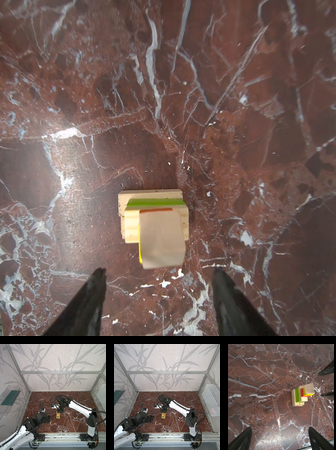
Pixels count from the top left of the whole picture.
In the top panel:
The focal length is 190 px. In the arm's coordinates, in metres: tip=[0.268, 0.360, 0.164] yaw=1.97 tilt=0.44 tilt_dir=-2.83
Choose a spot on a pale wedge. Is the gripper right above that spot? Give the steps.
Pale wedge: pixel (161, 238)
Spot straight below the gripper: (152, 246)
Error right in the picture ≈ 0.006 m
Error up in the picture ≈ 0.005 m
Picture right, in the arm's axes = (cos(yaw), sin(yaw)) = (cos(1.97), sin(1.97)) = (-0.389, 0.921)
Picture up, in the arm's axes = (-sin(yaw), cos(yaw)) = (-0.921, -0.389)
Move = error right × picture right + error up × picture up = 0.006 × (-0.389, 0.921) + 0.005 × (-0.921, -0.389) = (-0.007, 0.004) m
New position = tip + move = (0.268, 0.360) + (-0.007, 0.004) = (0.261, 0.364) m
Length of the move = √((-0.007)² + 0.004²) = 0.008 m
Lined up (within 0.02 m)? 0.008 < 0.02, so yes
